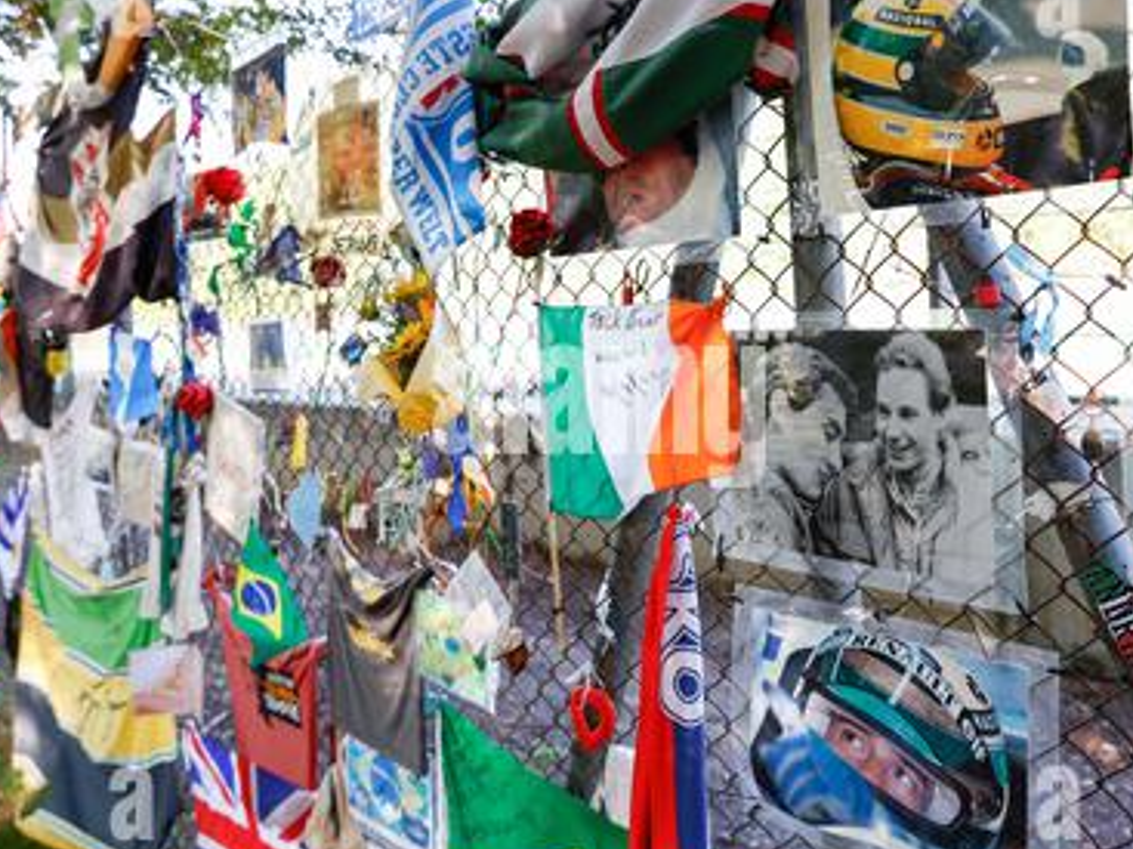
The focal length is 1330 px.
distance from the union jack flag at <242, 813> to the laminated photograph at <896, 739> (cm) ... 132
